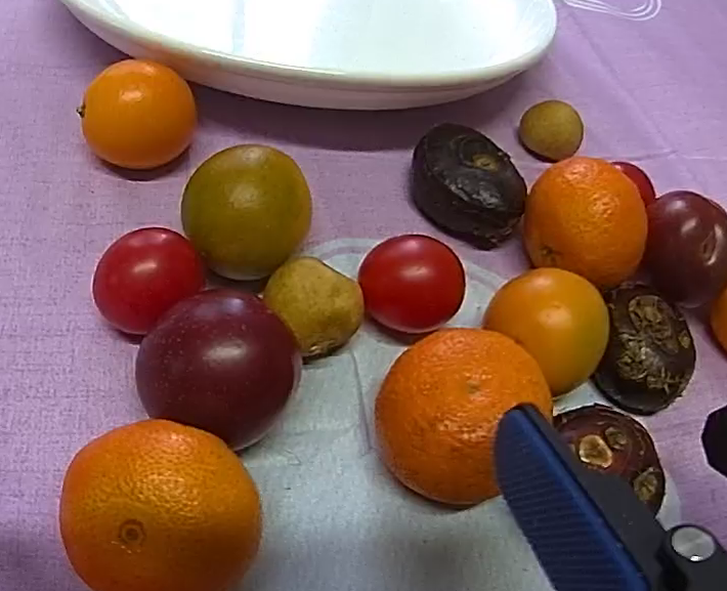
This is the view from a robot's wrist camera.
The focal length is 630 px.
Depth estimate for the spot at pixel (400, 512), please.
I'd say 0.156 metres.

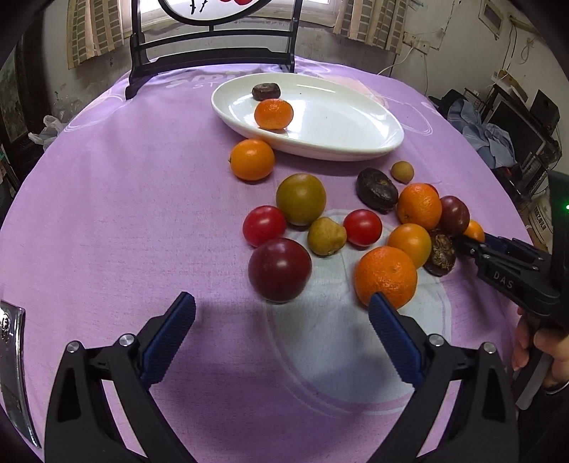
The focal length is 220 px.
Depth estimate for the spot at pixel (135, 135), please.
I'd say 0.215 metres.

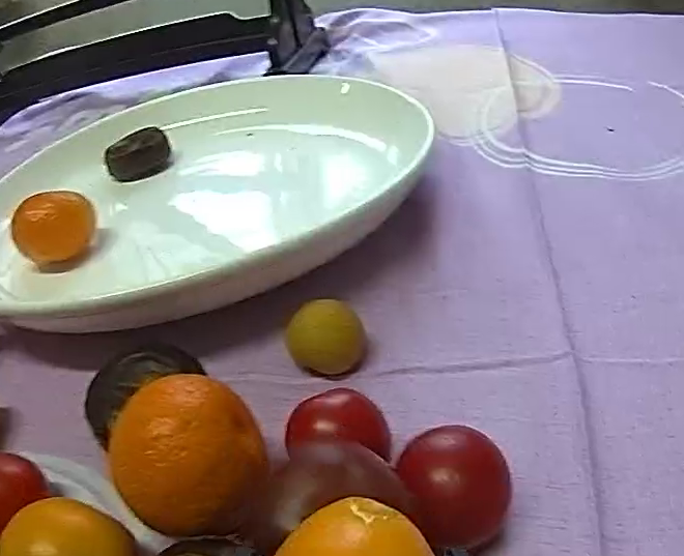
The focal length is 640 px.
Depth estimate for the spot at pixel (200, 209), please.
I'd say 0.323 metres.

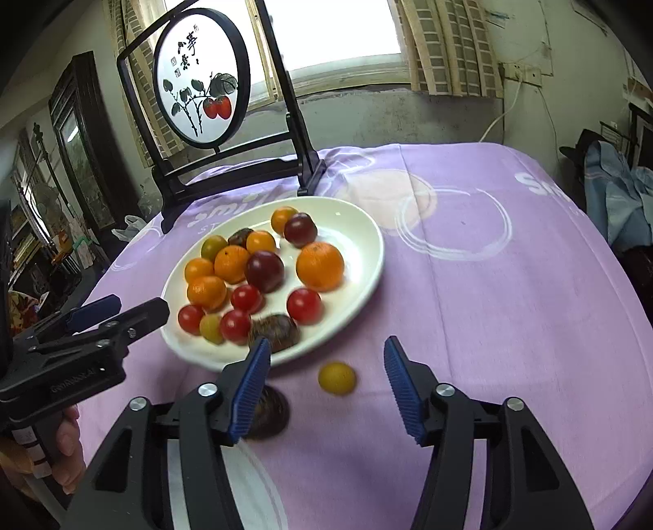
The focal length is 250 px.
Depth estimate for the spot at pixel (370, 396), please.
I'd say 0.165 metres.

